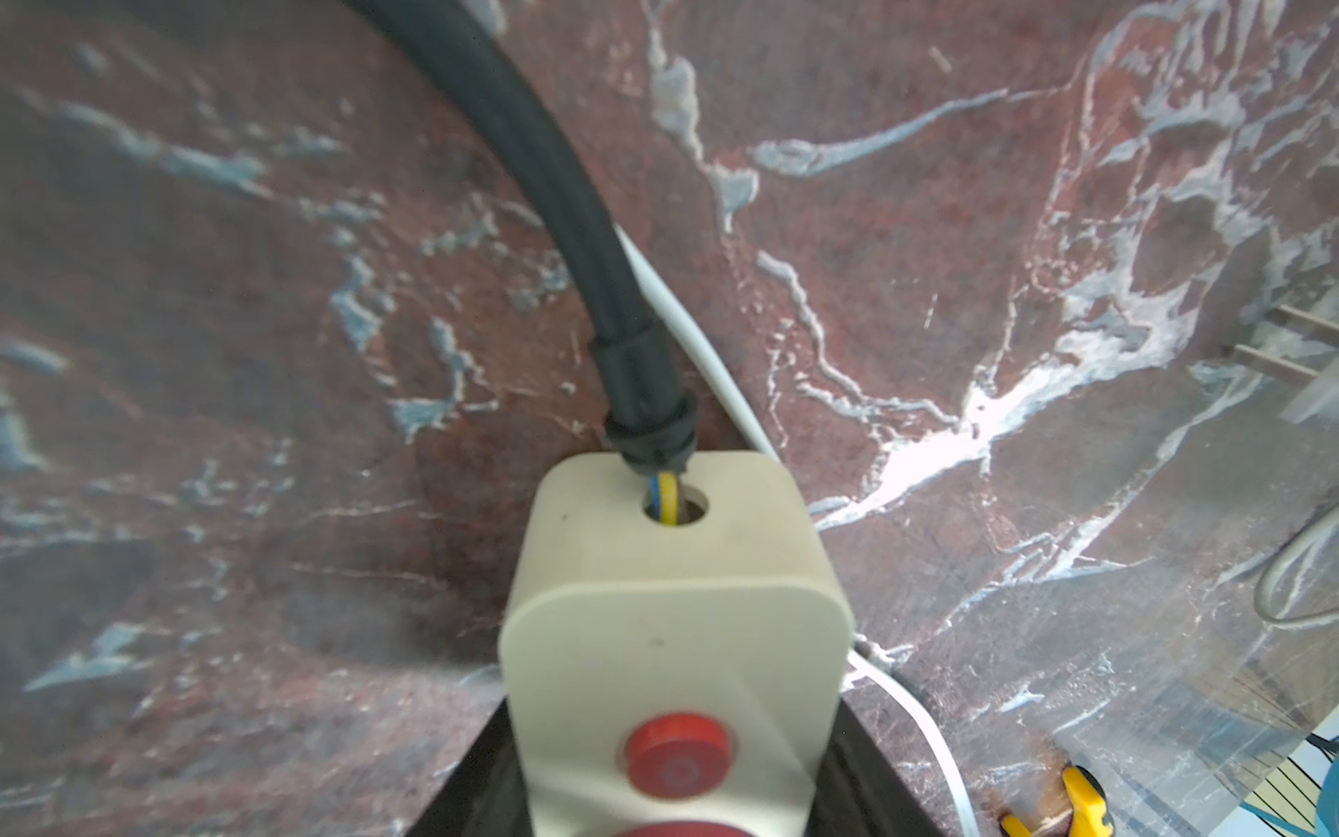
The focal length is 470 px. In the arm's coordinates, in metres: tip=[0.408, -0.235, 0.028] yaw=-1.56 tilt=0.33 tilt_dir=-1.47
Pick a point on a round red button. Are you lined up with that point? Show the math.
Round red button: pixel (677, 754)
Going straight down, the gripper lands at: (668, 682)
Gap right in the picture: about -0.007 m
Gap up in the picture: about 0.018 m (measured parallel to the ground, though from here the point appears below the landing spot)
Picture right, in the arm's axes = (cos(yaw), sin(yaw)) = (cos(-1.56), sin(-1.56)) = (0.011, -1.000)
Picture up, in the arm's axes = (-sin(yaw), cos(yaw)) = (1.000, 0.011)
Move = gap right * picture right + gap up * picture up = -0.007 * (0.011, -1.000) + 0.018 * (1.000, 0.011) = (0.018, 0.007) m
Goal = tip + move = (0.408, -0.235) + (0.018, 0.007) = (0.426, -0.228) m
Distance to move = sqrt(0.018^2 + 0.007^2) = 0.019 m
Lined up (within 0.02 m)? 0.019 < 0.02, so yes
